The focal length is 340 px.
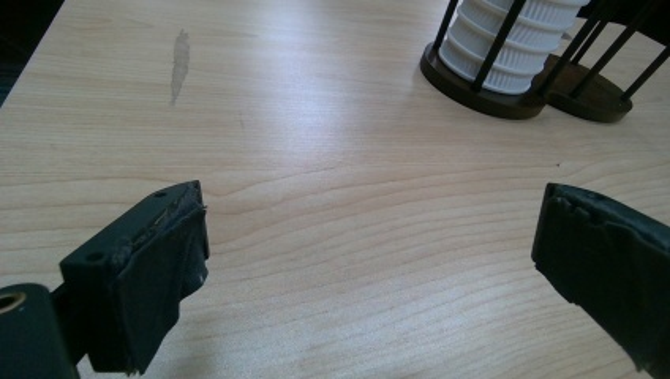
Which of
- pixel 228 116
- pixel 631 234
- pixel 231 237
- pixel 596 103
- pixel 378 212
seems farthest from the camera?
pixel 596 103

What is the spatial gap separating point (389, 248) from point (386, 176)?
4.6 cm

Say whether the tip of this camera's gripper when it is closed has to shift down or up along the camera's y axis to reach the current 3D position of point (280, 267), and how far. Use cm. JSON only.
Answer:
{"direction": "down", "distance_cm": 2.8}

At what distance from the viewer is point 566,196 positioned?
80 mm

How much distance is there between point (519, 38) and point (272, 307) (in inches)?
9.13

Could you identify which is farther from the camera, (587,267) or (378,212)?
(378,212)

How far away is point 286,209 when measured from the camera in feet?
0.49

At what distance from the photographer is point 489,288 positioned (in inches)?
5.71

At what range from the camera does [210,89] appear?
201 mm

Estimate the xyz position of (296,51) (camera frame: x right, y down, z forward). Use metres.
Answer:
(-0.029, -0.104, 0.257)

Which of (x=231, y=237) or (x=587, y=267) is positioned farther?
(x=231, y=237)

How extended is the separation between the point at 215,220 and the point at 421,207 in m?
0.10

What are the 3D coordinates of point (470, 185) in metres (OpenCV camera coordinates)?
(0.075, -0.002, 0.191)

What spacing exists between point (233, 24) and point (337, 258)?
21.7 centimetres

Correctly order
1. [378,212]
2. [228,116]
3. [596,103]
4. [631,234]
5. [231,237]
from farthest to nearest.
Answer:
[596,103]
[228,116]
[378,212]
[231,237]
[631,234]

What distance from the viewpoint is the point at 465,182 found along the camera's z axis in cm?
19.3

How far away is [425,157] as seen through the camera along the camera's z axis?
7.91 inches

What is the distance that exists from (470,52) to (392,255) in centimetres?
17.9

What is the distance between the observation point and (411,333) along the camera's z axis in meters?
0.12

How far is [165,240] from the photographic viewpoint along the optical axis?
2.70 inches

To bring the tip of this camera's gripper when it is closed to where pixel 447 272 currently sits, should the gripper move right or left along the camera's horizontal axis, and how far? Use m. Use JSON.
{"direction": "right", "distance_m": 0.038}

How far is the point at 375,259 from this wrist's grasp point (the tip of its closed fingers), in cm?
4.2

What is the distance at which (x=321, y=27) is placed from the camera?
0.30 m

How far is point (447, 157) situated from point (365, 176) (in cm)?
6.0

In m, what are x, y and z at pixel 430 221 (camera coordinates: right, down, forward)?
(0.046, 0.015, 0.165)

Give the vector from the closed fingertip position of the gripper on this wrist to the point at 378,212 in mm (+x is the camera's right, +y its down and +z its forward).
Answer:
(10, 9, 50)

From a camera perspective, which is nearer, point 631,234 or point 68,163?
point 631,234
